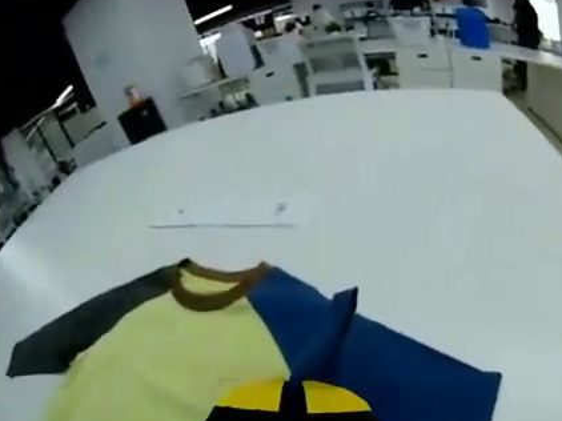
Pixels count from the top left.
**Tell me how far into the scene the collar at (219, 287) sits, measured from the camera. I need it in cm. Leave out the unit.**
30.2

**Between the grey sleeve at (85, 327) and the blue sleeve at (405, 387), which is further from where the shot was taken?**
grey sleeve

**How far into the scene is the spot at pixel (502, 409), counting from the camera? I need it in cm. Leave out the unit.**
11.7

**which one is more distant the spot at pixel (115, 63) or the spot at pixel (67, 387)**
spot at pixel (115, 63)

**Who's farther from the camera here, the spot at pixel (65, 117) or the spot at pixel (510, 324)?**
spot at pixel (65, 117)

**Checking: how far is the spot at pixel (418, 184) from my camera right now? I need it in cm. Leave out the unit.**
35.4

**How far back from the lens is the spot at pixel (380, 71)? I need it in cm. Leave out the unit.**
194.8

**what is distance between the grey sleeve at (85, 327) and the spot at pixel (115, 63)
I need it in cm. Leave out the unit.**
306.9

